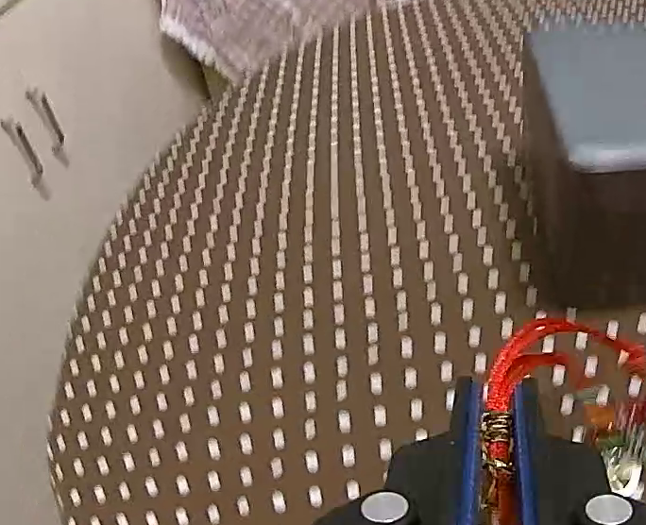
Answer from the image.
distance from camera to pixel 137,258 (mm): 266
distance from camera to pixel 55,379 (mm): 721
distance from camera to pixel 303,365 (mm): 202
